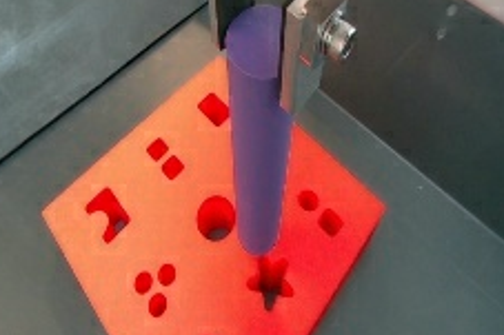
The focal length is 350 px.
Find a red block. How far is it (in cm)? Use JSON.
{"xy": [172, 285], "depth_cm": 28.6}
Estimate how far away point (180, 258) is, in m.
0.297
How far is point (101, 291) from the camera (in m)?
0.283
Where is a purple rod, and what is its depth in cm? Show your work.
Position in the image: (260, 125)
Edge pixels: (231, 131), (289, 128)
Apparent size = sqrt((289 - 231)^2 + (131 - 128)^2) = 58 px
Physical size: about 2.8 cm
Distance from the camera = focal length * physical size / apparent size = 350 * 2.8 / 58 = 16.9 cm
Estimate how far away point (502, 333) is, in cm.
31.4
